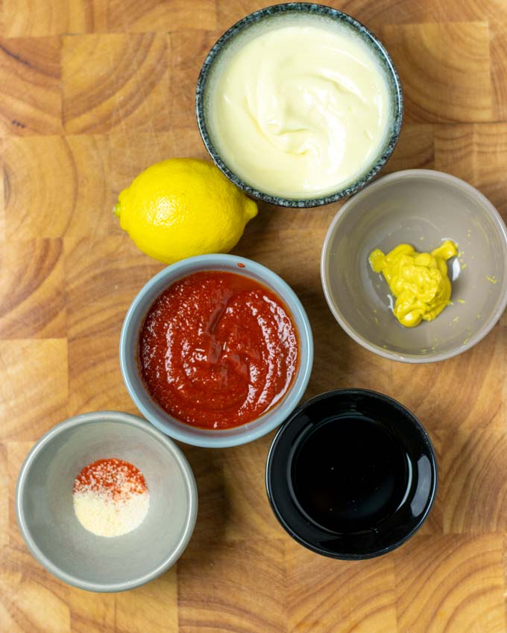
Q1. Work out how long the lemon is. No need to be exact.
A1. 0.08 m

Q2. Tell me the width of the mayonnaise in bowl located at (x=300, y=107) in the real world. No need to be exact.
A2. 0.11 m

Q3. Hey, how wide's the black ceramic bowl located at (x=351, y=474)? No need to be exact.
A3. 0.10 m

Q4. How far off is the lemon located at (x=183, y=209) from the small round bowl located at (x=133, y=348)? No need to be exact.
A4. 0.09 m

